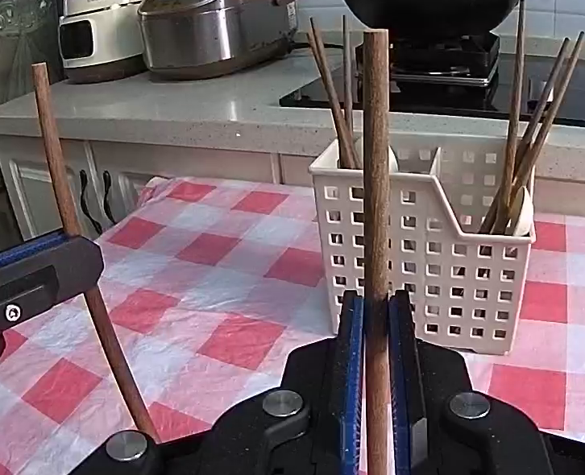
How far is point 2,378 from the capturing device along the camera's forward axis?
1.252 ft

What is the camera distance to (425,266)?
330 millimetres

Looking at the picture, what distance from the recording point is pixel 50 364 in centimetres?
39.9

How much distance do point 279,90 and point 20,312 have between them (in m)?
0.674

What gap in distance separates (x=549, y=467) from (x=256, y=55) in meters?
0.947

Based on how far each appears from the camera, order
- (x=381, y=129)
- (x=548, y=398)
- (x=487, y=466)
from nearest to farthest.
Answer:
(x=487, y=466)
(x=381, y=129)
(x=548, y=398)

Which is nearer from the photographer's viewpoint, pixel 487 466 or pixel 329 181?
pixel 487 466

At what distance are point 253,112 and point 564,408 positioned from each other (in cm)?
53.2

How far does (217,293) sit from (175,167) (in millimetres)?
329

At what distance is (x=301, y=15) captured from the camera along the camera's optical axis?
113.8 centimetres

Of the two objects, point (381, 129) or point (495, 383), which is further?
point (495, 383)

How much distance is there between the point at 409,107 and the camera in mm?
608

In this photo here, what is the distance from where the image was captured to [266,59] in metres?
0.967

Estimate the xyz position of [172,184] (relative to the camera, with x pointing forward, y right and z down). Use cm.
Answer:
(71.0, -17.7, -7.4)

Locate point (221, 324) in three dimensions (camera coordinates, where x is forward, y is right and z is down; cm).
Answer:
(42.8, -6.3, 7.6)

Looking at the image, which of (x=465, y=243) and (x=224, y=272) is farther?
(x=224, y=272)

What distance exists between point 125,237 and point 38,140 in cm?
47.7

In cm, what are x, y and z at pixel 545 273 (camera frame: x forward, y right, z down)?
(42.9, 23.9, 3.8)

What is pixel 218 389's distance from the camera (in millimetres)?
362

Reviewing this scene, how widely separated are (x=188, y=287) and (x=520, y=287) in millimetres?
310

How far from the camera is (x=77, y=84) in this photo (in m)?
1.073

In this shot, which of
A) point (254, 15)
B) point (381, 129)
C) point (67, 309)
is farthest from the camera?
point (254, 15)

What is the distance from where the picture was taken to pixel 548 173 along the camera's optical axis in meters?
0.479
